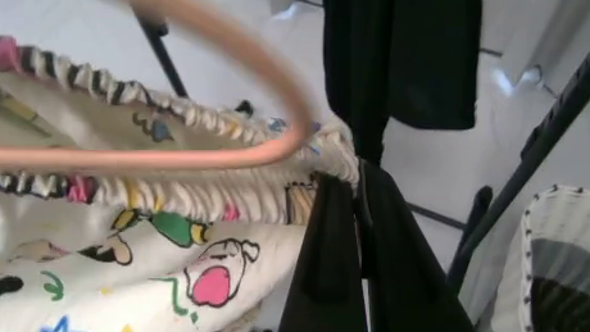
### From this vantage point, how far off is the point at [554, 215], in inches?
Approximately 24.4 inches.

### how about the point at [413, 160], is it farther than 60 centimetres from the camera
Yes.

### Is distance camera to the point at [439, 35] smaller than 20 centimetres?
No.

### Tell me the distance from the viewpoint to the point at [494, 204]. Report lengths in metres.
Approximately 0.726 metres.

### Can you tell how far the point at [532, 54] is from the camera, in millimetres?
Approximately 1145 millimetres.

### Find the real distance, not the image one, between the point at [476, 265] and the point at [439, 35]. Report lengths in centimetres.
Approximately 84.5 centimetres.

